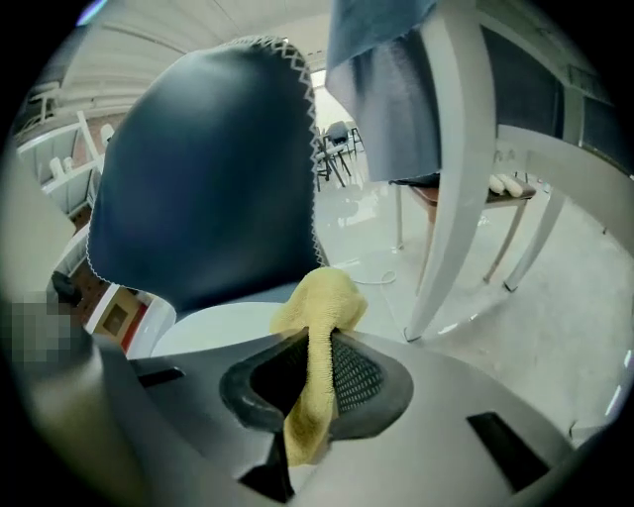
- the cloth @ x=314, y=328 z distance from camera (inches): 3.8
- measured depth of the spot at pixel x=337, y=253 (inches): 36.2
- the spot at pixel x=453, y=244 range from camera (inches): 6.3
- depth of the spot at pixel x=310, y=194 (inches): 5.7
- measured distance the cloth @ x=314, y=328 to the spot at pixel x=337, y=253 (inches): 32.7
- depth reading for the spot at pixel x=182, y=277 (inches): 7.8
